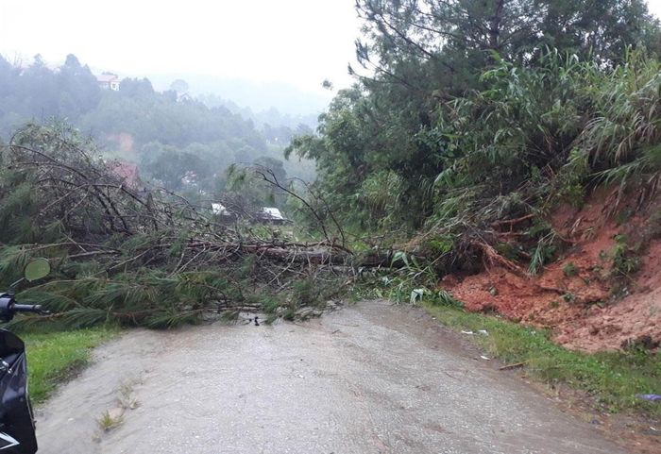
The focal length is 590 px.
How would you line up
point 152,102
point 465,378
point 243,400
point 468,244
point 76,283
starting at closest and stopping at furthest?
point 243,400 → point 465,378 → point 76,283 → point 468,244 → point 152,102

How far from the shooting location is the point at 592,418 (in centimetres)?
441

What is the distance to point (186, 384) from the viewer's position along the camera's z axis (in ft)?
15.3

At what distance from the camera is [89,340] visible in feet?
20.1

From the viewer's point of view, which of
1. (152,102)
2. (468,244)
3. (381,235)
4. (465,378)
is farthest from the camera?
(152,102)

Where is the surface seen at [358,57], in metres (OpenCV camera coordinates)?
(0.56, -3.40, 11.77)

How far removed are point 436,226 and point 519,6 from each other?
217 inches

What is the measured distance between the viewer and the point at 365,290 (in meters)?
8.57

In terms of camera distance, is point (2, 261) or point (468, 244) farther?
point (468, 244)

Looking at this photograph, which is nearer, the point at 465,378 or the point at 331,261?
the point at 465,378

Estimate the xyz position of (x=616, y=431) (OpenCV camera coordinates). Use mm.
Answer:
(2035, 1460, 4188)

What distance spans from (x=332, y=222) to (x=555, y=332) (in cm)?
528

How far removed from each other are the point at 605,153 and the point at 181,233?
589 centimetres

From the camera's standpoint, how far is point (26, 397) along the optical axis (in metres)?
3.10

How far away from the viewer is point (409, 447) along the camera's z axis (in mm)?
3674

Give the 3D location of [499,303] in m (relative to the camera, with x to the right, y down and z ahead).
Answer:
(2.16, 0.98, 7.53)

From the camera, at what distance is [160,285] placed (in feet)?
22.9

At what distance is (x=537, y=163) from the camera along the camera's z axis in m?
9.12

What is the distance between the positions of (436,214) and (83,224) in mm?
5705

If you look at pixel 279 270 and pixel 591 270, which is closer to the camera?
pixel 591 270

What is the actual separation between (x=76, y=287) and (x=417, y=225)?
6.70m

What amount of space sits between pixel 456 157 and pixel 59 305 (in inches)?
287

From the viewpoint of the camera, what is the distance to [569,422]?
4312 mm
